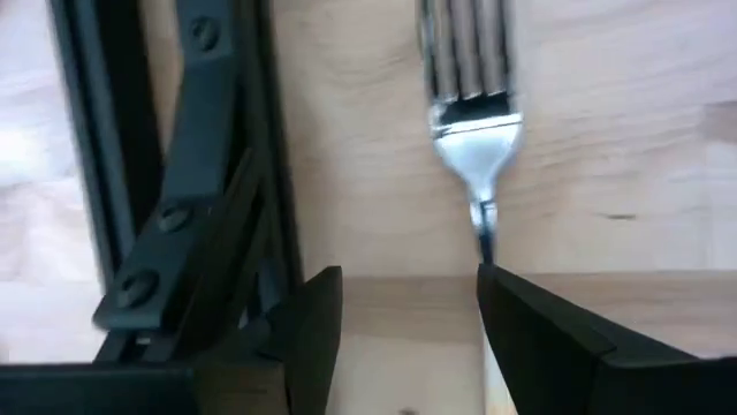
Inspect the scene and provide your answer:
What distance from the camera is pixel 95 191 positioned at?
0.12m

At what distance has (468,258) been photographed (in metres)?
0.11

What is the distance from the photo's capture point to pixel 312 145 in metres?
0.12

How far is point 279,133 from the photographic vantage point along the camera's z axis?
0.380ft

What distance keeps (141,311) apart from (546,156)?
0.10m

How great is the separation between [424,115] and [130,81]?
0.10 metres

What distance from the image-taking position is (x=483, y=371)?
118 millimetres

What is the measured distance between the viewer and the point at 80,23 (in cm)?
11.3

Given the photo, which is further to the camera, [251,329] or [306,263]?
[306,263]

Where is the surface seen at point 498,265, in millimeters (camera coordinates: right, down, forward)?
(38, 16, 111)

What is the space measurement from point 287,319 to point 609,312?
0.09m

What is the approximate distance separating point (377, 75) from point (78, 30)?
3.66 inches

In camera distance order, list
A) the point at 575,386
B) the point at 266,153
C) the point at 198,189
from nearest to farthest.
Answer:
the point at 575,386 < the point at 198,189 < the point at 266,153

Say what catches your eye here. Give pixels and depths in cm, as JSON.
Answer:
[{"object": "black frame rail", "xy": [173, 173], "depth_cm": 8.7}, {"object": "fork", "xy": [472, 115], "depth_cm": 10.5}]

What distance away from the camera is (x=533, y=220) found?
10.7 centimetres

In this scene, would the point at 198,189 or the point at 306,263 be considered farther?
the point at 306,263

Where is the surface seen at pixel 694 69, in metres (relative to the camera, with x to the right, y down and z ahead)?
(0.082, -0.036, 0.093)

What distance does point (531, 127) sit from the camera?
104 millimetres
